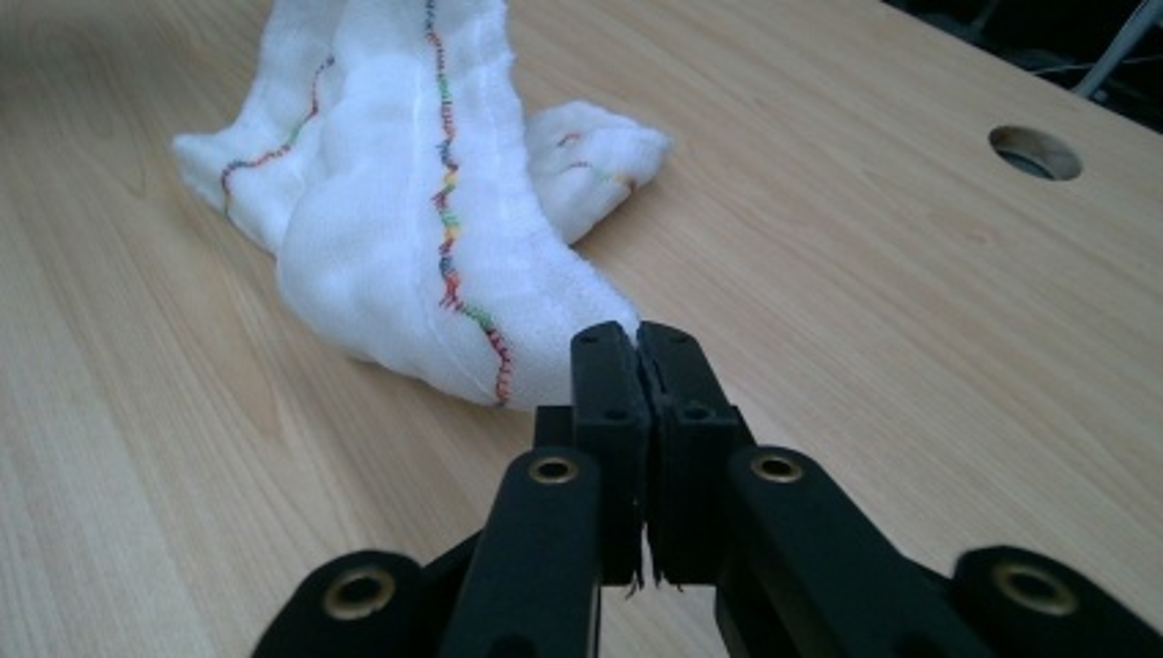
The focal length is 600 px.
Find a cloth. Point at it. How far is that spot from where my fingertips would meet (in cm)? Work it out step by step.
Where the fingertips would meet: pixel (627, 363), depth ≈ 11.2 cm
Cloth: pixel (399, 234), depth ≈ 17.7 cm
Forward = object depth - fingertip depth = 17.7 - 11.2 = 6.5 cm
Right of the fingertips ≈ -6.3 cm
Down from the fingertips ≈ -3.4 cm
Total distance = sqrt(forward^2 + right^2 + down^2) = sqrt(6.5^2 + (-6.3)^2 + (-3.4)^2) = 9.7 cm
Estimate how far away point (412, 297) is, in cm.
16.6
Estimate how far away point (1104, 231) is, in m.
0.295
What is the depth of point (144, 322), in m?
0.218
